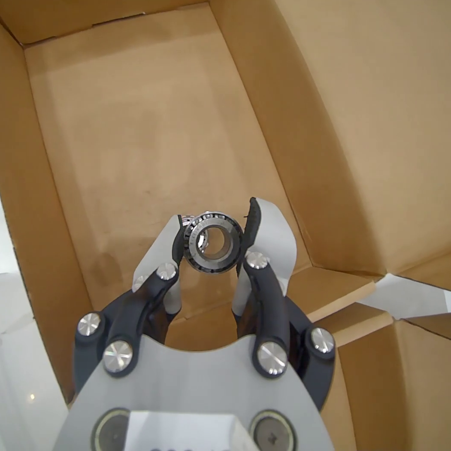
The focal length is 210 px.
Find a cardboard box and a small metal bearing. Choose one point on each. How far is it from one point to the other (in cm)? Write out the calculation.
Cardboard box: at (340, 111), depth ≈ 13.3 cm
Small metal bearing: at (219, 262), depth ≈ 12.0 cm
Offset across the image ≈ 12.9 cm
Depth offset = 13.3 − 12.0 = 1.3 cm
Distance = √(offset across the image² + depth offset²) = √(12.9² + 1.3²) = 13.0 cm
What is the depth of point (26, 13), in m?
0.156
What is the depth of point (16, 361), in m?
0.162
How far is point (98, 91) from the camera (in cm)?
18.5
